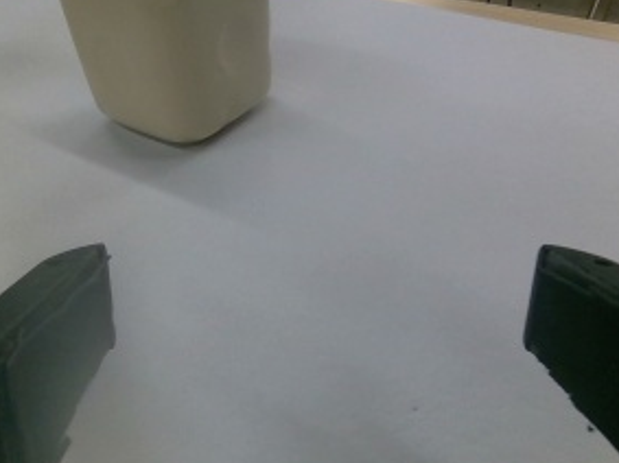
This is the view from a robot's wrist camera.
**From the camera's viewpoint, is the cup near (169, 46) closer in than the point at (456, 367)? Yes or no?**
no

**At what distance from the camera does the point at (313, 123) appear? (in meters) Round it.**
0.26 meters

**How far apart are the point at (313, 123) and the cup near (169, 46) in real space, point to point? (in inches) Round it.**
3 inches

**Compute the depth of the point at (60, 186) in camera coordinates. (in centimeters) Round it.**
22 centimeters

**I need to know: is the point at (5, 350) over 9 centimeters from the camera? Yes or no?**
no

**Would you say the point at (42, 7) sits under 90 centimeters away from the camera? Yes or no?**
yes

